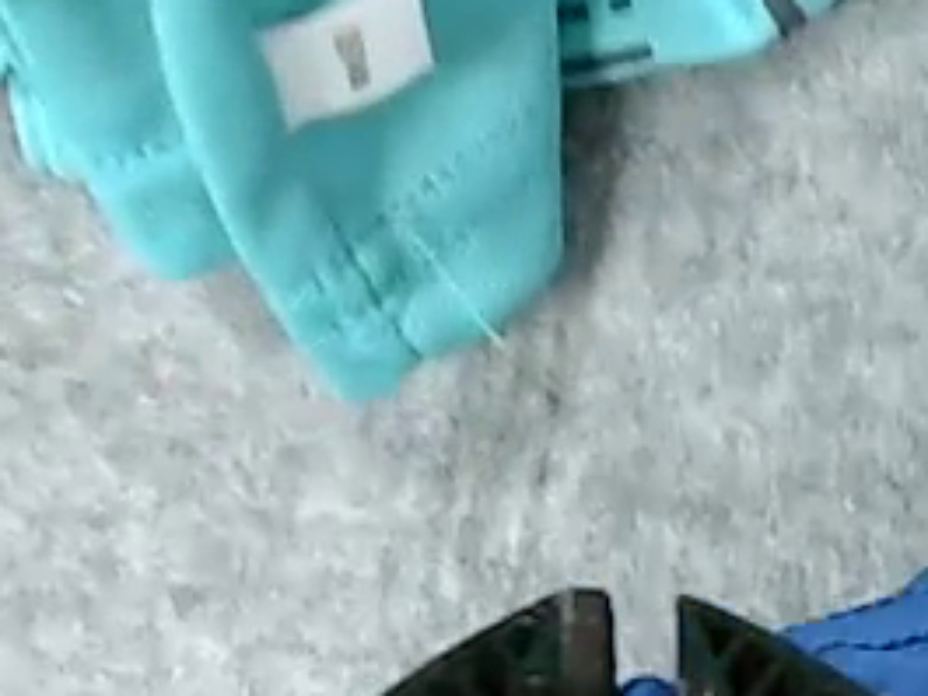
Q1. At what distance from the camera does the white tag at (x=341, y=57) appear? Roughly is fine.
A1. In camera coordinates, the white tag at (x=341, y=57) has a depth of 16 centimetres.

